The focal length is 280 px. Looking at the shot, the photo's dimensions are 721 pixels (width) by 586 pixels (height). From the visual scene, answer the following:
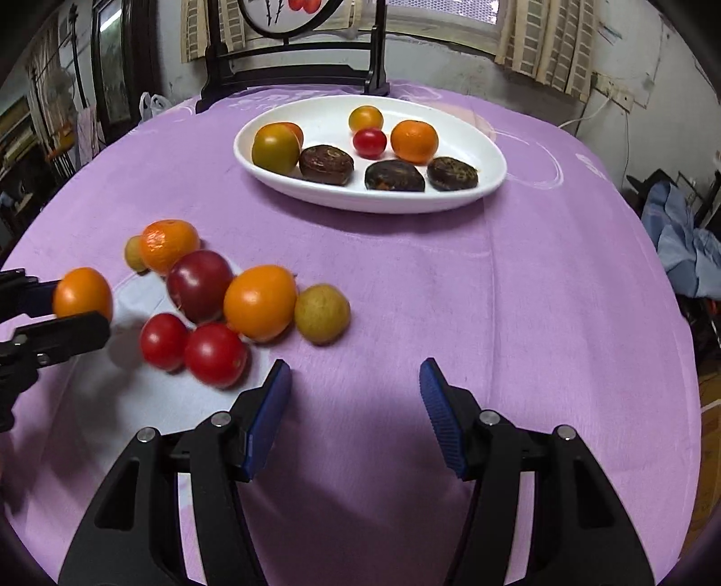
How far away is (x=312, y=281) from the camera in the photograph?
15.6 centimetres

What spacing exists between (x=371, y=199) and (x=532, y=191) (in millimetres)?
185

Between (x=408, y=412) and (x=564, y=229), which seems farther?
(x=564, y=229)

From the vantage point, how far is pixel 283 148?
0.574 feet

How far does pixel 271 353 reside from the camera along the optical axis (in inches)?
5.11

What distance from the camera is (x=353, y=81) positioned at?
0.365m

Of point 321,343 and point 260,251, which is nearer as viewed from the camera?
point 321,343

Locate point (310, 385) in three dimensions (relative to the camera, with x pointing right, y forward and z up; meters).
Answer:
(-0.022, 0.122, -0.041)

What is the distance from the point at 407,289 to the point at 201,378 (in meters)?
0.116

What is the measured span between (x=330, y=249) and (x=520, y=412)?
0.143 m

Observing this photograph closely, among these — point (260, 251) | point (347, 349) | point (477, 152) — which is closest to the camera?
point (347, 349)

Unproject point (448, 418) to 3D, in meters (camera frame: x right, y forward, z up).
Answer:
(0.030, 0.081, -0.040)

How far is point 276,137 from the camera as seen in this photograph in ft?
0.565

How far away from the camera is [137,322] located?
5.25 inches

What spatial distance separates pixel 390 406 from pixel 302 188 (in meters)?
0.129

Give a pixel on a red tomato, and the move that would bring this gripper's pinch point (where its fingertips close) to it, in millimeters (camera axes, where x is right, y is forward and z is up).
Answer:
(215, 354), offset (-61, -25, 11)

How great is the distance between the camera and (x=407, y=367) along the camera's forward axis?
0.420ft

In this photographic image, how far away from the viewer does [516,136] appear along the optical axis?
300mm
